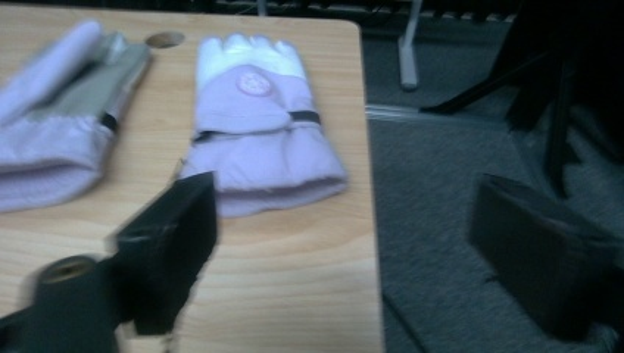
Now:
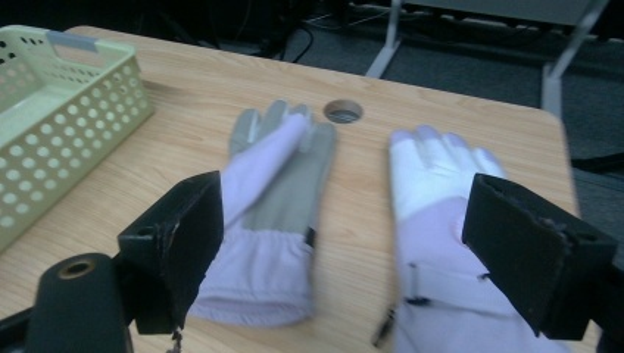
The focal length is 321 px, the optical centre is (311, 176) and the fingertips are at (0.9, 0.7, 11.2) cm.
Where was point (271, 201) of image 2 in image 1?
[64, 100]
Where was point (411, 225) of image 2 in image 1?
[205, 92]
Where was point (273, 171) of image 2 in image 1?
[63, 72]
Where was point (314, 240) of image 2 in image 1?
[118, 129]
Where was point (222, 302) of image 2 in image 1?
out of view
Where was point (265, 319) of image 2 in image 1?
[49, 193]
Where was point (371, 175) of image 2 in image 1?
[187, 80]
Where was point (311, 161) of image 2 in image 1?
[114, 68]
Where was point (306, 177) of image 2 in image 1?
[106, 79]
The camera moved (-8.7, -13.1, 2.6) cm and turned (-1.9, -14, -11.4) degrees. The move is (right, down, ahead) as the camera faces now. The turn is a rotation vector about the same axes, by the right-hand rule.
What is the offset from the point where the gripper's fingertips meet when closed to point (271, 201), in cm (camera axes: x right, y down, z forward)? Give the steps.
In image 1: (64, 100)
Lens distortion: small
Corrected for the turn = (64, 100) rotated by (1.9, 14, 11.4) degrees = (186, 65)
Shift in y = 65 - 201 = -136 px
Pixels from centre = 65 - 176 = -111 px
Depth = (focal length · move down - pixels from centre · move ahead) / shift = (321 · (-13.1) - (-111) · 2.6) / (-136) = (-4205.1 - (-288.6)) / (-136) = -3916.5 / (-136) = 28.8 cm
Right of the camera = (x - centre x) · depth / focal length = (271 - 311) · 28.8 / 321 = -3.6 cm
Down from the camera = (y - centre y) · depth / focal length = (201 - 176) · 28.8 / 321 = 2.2 cm
From the fingertips = (right, down, depth) - fingertips = (-3.6, 2.2, 28.8) - (0.9, 0.7, 11.2) = (-4.5, 1.5, 17.6) cm
Between the fingers? no
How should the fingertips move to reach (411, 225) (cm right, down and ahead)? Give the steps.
In image 1: (205, 92)
Lens distortion: small
Corrected for the turn = (205, 92) rotated by (1.9, 14, 11.4) degrees = (305, 73)
Shift in y = 73 - 225 = -152 px
Pixels from centre = 73 - 176 = -103 px
Depth = (focal length · move down - pixels from centre · move ahead) / shift = (321 · (-13.1) - (-103) · 2.6) / (-152) = (-4205.1 - (-267.8)) / (-152) = -3937.3 / (-152) = 25.9 cm
Right of the camera = (x - centre x) · depth / focal length = (411 - 311) · 25.9 / 321 = 8.1 cm
Down from the camera = (y - centre y) · depth / focal length = (225 - 176) · 25.9 / 321 = 4.0 cm
From the fingertips = (right, down, depth) - fingertips = (8.1, 4.0, 25.9) - (0.9, 0.7, 11.2) = (7.2, 3.3, 14.7) cm
Between the fingers? no
